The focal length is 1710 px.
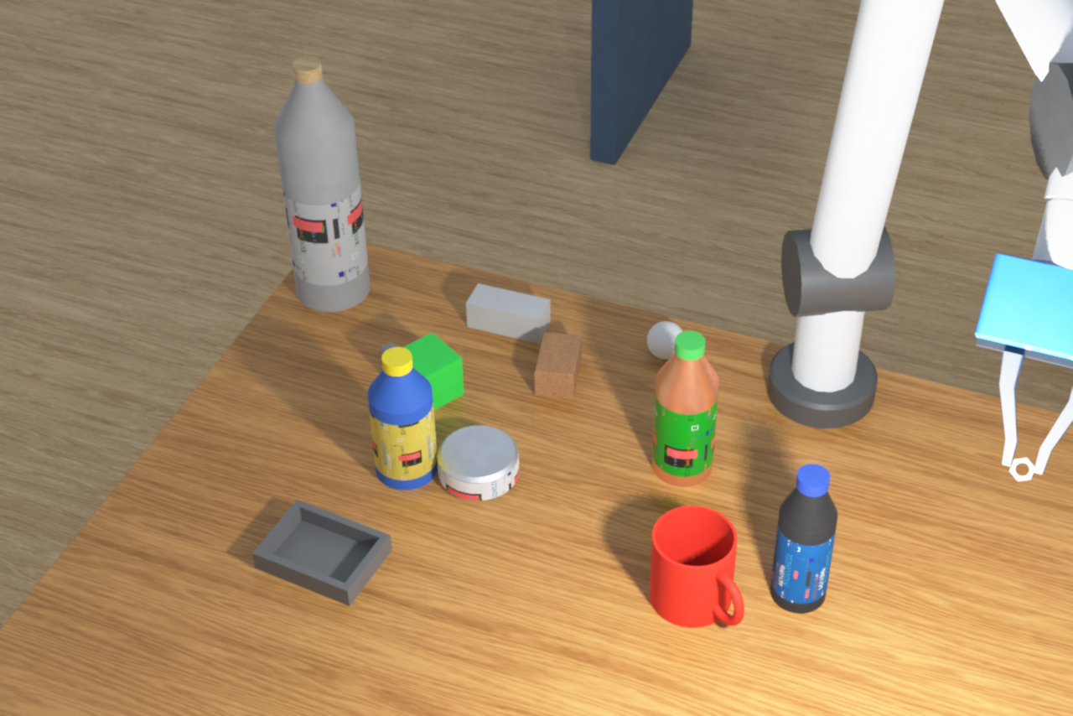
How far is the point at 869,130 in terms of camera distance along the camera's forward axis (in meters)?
1.563

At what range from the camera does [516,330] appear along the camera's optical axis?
1962 mm

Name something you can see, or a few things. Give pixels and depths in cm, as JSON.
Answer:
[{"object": "ball", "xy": [663, 339], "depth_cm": 191.1}, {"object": "bottle", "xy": [804, 542], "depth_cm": 159.5}]

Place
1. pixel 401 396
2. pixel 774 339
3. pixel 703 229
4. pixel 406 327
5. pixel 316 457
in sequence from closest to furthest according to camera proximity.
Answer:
pixel 401 396, pixel 316 457, pixel 406 327, pixel 774 339, pixel 703 229

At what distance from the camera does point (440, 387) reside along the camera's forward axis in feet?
6.129

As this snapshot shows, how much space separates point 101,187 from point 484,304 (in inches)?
64.35

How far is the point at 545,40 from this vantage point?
3750 mm

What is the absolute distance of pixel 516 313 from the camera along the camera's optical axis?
1.946 m

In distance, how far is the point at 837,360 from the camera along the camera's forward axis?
1815 mm

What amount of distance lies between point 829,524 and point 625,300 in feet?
4.988

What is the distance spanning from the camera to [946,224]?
324.0 cm

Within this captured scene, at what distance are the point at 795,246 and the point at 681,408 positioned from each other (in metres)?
0.204

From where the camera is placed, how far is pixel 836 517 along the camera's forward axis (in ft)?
5.240

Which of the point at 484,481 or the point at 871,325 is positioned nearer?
the point at 484,481

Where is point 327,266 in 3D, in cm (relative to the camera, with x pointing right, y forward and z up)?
(-24.0, 196.4, 10.5)

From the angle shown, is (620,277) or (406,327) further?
(620,277)

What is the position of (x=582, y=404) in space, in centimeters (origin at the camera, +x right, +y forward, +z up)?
(5.0, 188.6, -5.1)

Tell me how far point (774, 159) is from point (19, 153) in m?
1.515
